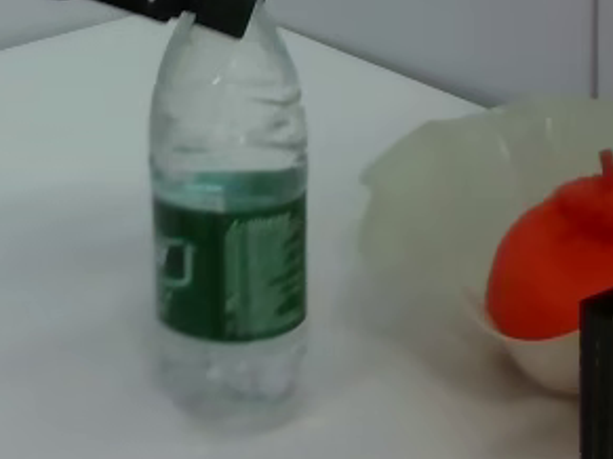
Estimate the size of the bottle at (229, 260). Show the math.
Real size ≈ 15.5 cm
Endpoints: (229, 38), (229, 422)
Size in pixels = 422 - 38 = 384 px
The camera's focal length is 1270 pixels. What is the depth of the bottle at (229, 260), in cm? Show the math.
Distance = focal length * real size / size in pixels = 1270 * 15.5 / 384 = 51.3 cm
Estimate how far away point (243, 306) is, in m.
0.50
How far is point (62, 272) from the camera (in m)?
0.64
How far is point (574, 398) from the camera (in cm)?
49.5
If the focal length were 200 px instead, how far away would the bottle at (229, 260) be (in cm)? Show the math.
Distance = focal length * real size / size in pixels = 200 * 15.5 / 384 = 8.1 cm
